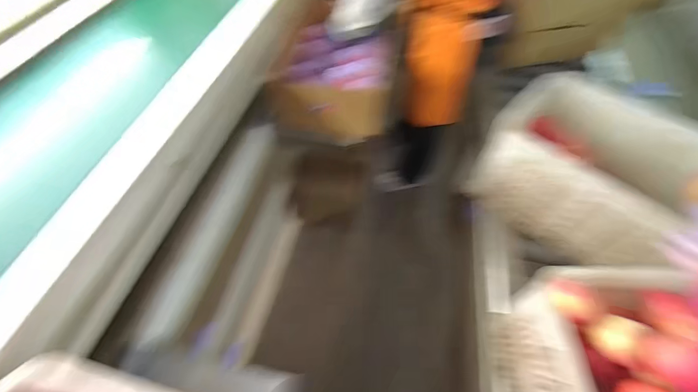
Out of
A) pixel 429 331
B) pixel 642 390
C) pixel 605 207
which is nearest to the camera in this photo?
pixel 642 390

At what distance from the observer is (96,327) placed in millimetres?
508

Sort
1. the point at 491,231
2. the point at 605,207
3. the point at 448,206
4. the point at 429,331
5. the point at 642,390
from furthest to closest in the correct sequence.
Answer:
the point at 448,206 → the point at 429,331 → the point at 491,231 → the point at 605,207 → the point at 642,390

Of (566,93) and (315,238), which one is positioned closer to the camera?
(566,93)

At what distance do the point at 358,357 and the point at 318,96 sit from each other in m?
0.81

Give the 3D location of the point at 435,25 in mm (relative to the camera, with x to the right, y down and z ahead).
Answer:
(256, -505, 952)

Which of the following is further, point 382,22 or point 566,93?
point 382,22

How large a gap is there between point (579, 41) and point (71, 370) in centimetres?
206.5

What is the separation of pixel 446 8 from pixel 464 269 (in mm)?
957

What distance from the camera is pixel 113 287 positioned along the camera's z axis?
0.54 metres

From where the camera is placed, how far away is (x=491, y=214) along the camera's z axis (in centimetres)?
100.0

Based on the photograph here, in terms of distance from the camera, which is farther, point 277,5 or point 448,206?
point 448,206

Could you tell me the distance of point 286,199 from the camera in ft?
4.12

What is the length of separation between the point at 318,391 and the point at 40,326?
2.343 ft

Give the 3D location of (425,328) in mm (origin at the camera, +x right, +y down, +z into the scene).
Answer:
(296, 509, 1238)

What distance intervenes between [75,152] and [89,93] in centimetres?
20.5

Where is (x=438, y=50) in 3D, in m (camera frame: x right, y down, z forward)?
(0.275, -0.446, 0.987)

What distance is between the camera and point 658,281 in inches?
23.73

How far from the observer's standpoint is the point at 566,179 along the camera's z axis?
0.78 m

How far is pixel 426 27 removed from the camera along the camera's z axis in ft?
3.16

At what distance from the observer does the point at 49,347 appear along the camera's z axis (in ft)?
1.47

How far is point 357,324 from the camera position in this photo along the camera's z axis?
103.7 cm

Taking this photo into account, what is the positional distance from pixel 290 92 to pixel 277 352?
0.75 meters
